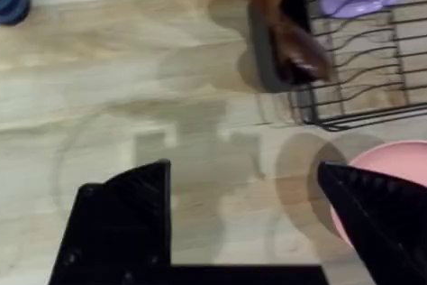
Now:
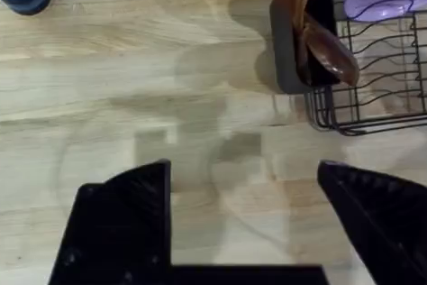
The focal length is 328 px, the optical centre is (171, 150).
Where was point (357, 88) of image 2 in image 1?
[340, 84]
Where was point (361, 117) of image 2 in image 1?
[345, 113]
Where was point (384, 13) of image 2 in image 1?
[361, 8]
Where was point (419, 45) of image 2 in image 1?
[399, 39]
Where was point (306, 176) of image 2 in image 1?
[296, 173]
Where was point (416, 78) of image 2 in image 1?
[397, 72]
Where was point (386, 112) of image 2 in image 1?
[369, 106]
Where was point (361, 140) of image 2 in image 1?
[346, 135]
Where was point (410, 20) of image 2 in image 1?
[388, 14]
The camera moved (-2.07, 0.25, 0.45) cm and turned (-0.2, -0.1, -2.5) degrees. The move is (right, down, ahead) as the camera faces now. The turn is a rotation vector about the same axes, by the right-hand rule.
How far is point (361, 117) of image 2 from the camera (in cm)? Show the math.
In image 1: (345, 113)
Lens distortion: small
Without the rotation = (345, 113) rotated by (0.2, 0.1, 2.5) degrees = (347, 119)
Disparity in x = 347 - 361 = -14 px
Pixels from centre = 347 - 171 = 176 px
Depth = (focal length * move right - pixels from centre * move ahead) / disparity = (328 * (-2.07) - 176 * 0.45) / (-14) = (-678.96 - 79.2) / (-14) = -758.16 / (-14) = 54.2 cm
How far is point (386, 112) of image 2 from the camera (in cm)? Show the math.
In image 1: (369, 106)
Lens distortion: small
Without the rotation = (369, 106) rotated by (0.2, 0.1, 2.5) degrees = (372, 113)
Disparity in x = 372 - 386 = -14 px
Pixels from centre = 372 - 171 = 201 px
Depth = (focal length * move right - pixels from centre * move ahead) / disparity = (328 * (-2.07) - 201 * 0.45) / (-14) = (-678.96 - 90.45) / (-14) = -769.41 / (-14) = 55.0 cm
